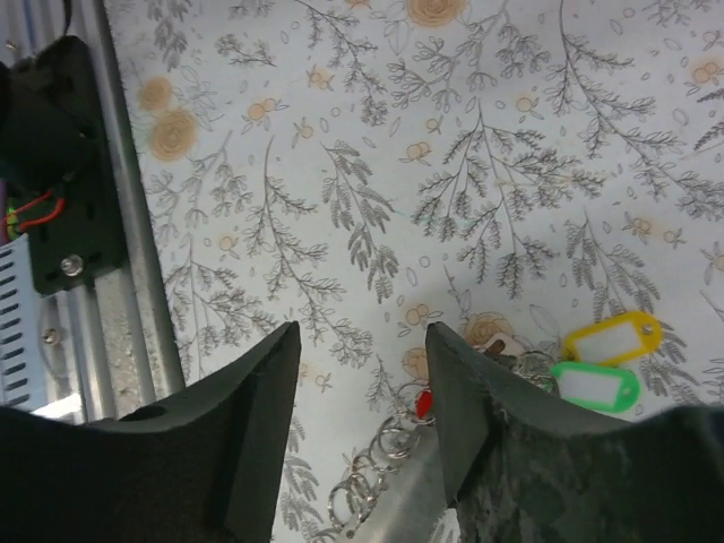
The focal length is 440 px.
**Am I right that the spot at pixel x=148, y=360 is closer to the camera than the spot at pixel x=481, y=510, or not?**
no

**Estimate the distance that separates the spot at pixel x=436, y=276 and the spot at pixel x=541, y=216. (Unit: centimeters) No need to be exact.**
Around 7 centimetres, point to point.

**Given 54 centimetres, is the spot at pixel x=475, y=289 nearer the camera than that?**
yes

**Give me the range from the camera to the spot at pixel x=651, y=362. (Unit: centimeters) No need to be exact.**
That's 22 centimetres.

